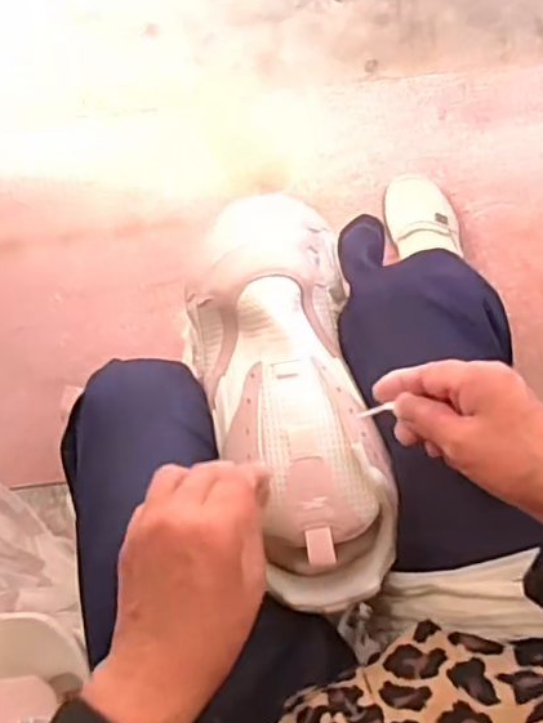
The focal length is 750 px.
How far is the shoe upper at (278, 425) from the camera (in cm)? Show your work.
Opposite edges: (238, 201), (336, 615)
Real size: about 29.4 cm
Size in the image = sqrt((336 - 238)^2 + (615 - 201)^2) = 425 px
Distance from the camera = focal length * real size / size in the image = 750 * 29.4 / 425 = 51.9 cm
